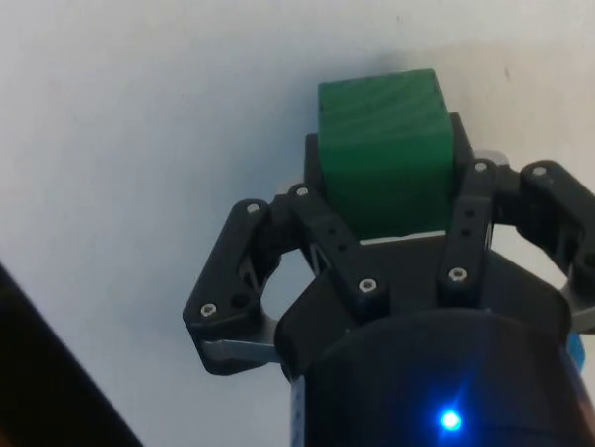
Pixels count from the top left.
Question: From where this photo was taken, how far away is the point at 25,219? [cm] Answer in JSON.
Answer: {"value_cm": 38}

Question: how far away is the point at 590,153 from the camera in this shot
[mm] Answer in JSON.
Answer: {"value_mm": 307}

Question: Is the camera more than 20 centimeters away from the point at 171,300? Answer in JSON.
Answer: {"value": true}

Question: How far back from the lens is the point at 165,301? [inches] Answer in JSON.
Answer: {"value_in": 16}

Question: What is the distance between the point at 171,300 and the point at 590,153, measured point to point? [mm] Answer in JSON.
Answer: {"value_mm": 274}

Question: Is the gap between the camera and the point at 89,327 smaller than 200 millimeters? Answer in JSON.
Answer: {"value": false}

